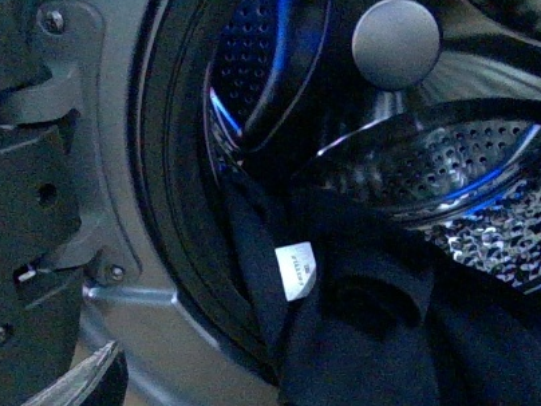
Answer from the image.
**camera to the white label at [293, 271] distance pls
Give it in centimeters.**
Roughly 35.6 cm from the viewpoint.

